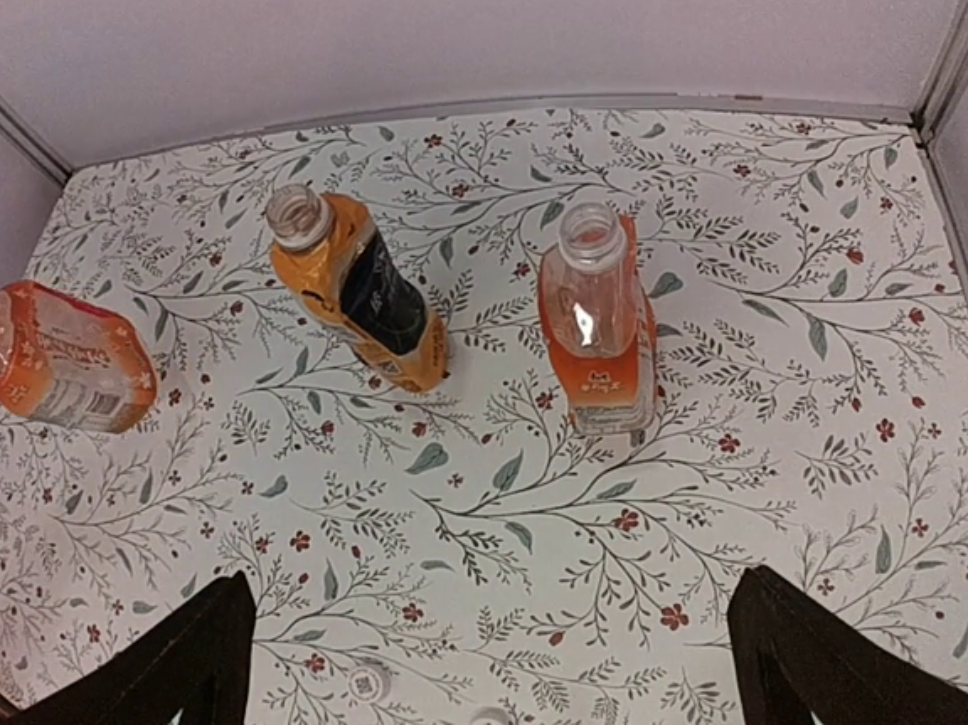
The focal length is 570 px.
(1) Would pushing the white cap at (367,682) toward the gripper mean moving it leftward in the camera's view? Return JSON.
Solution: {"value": "no"}
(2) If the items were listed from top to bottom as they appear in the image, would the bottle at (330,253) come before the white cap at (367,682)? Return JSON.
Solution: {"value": "yes"}
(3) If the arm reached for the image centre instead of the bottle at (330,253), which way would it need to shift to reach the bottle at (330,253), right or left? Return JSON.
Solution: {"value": "left"}
